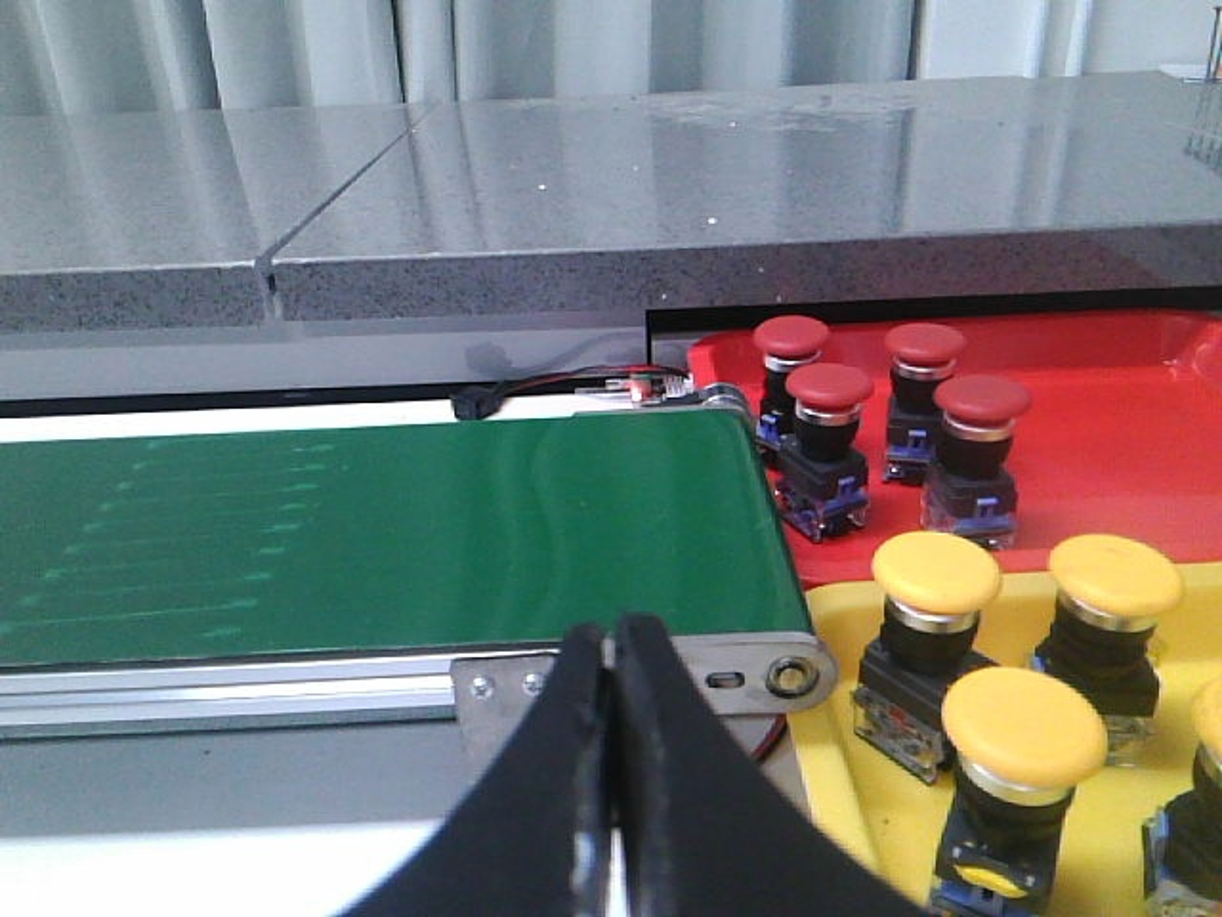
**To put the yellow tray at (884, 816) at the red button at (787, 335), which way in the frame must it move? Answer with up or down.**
up

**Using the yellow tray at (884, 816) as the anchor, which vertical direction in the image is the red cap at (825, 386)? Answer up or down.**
up

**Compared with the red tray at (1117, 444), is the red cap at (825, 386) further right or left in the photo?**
left

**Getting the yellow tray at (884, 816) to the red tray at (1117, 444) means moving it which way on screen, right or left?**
right

